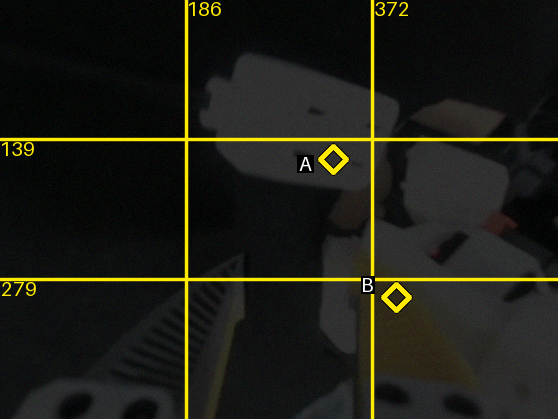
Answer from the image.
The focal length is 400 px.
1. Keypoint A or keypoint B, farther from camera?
keypoint A
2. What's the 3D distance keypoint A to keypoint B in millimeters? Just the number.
53
